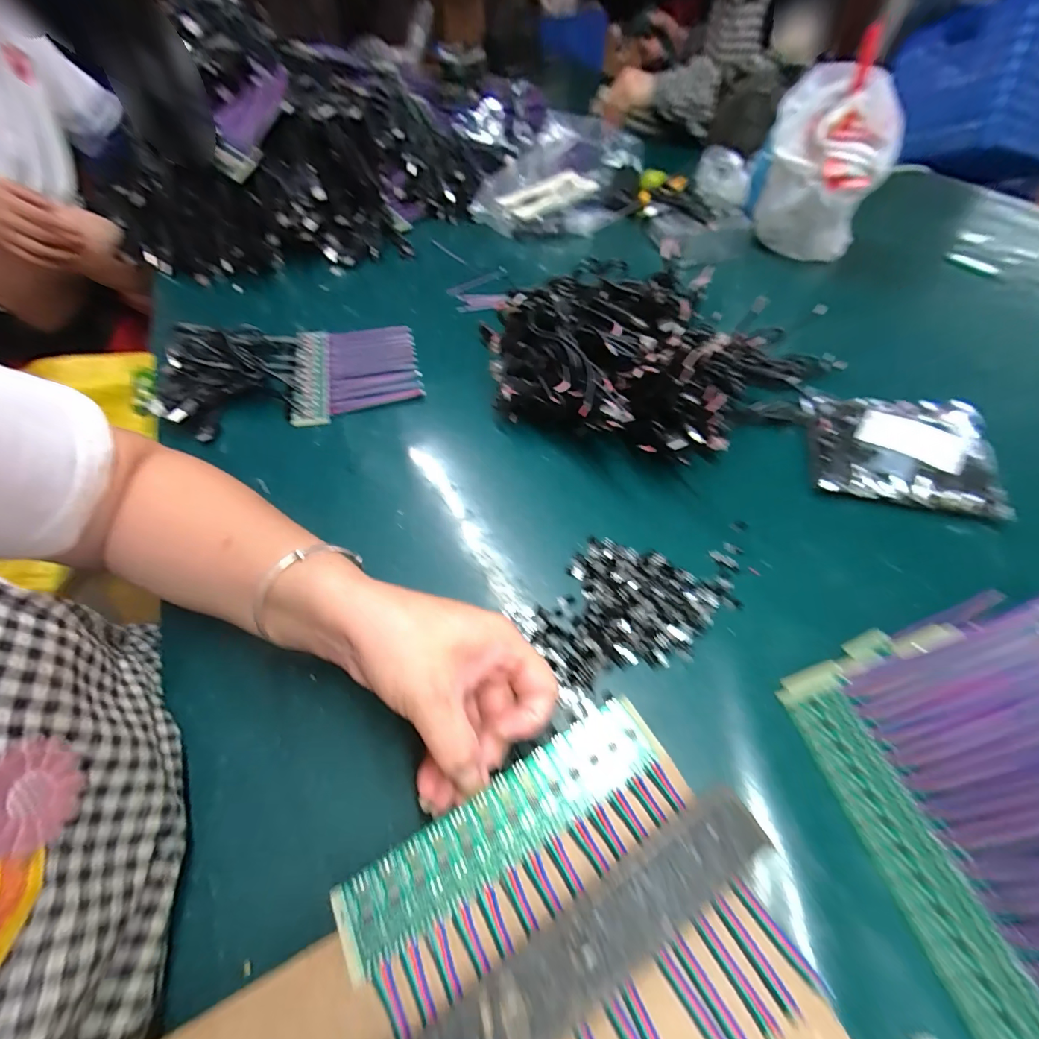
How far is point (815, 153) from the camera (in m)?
0.518
